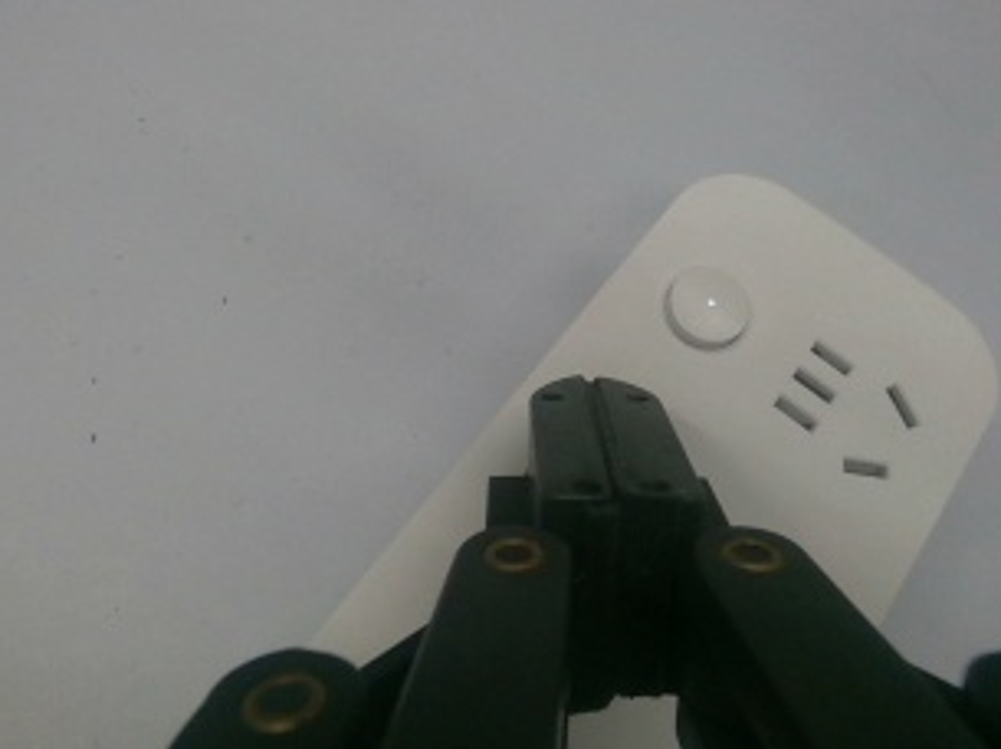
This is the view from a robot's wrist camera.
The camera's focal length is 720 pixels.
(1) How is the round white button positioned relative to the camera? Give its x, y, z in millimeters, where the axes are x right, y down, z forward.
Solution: (34, -15, 123)
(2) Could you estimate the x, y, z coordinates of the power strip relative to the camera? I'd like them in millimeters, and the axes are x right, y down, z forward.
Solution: (53, -4, 122)
